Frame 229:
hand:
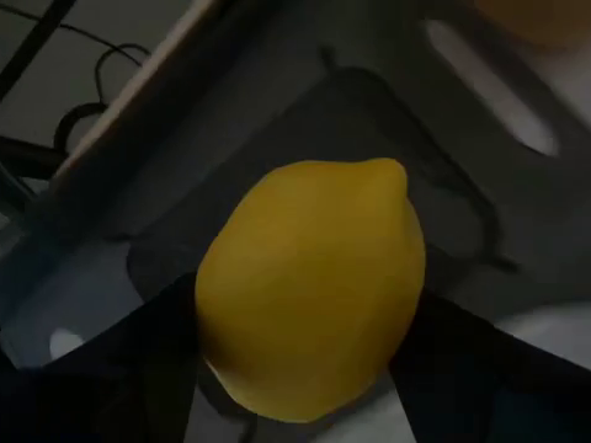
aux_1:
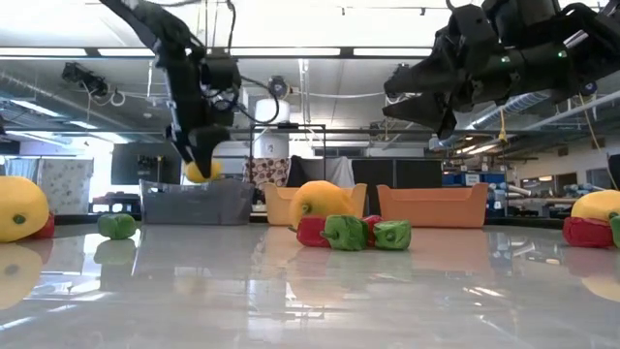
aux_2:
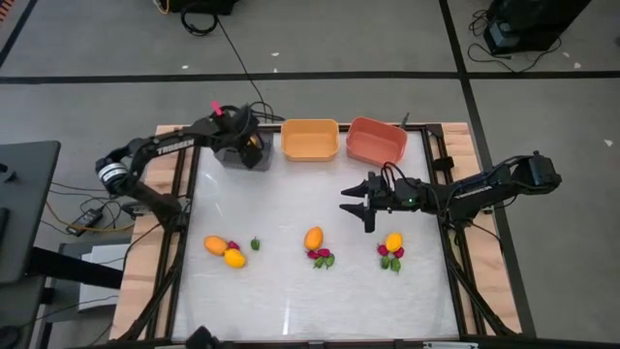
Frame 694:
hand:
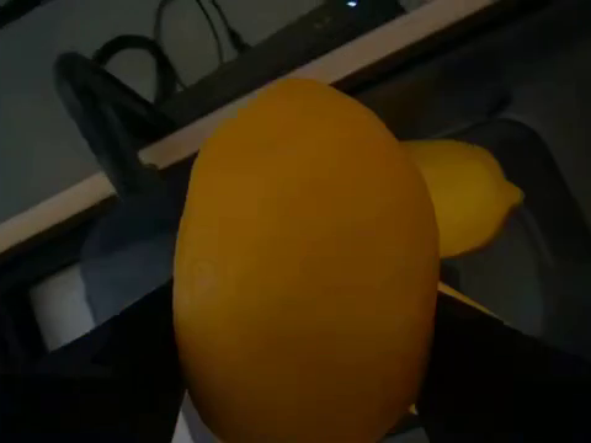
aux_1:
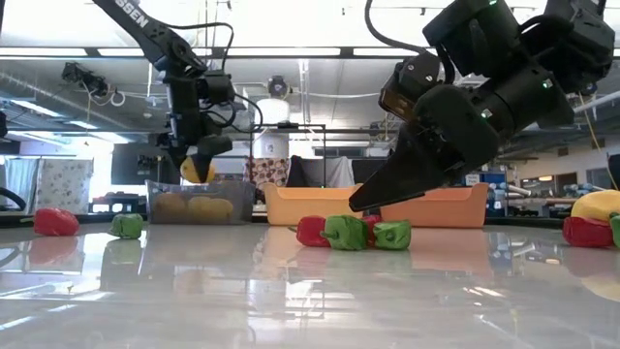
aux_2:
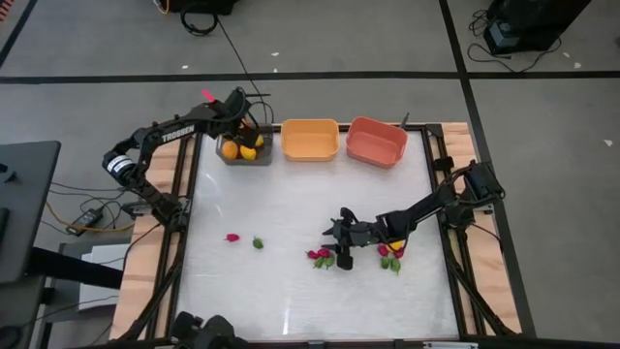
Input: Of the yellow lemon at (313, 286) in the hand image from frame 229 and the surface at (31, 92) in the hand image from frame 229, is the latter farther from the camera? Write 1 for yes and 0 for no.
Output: 1
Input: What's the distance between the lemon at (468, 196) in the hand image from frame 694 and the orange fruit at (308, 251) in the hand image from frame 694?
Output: 99 mm.
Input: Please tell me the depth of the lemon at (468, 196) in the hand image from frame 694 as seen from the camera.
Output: 150 mm.
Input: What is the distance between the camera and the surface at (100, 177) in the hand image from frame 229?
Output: 163 mm.
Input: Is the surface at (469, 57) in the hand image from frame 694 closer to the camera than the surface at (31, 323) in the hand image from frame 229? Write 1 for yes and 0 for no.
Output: 0
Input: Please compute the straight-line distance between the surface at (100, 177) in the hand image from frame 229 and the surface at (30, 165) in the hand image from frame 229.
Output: 116 mm.
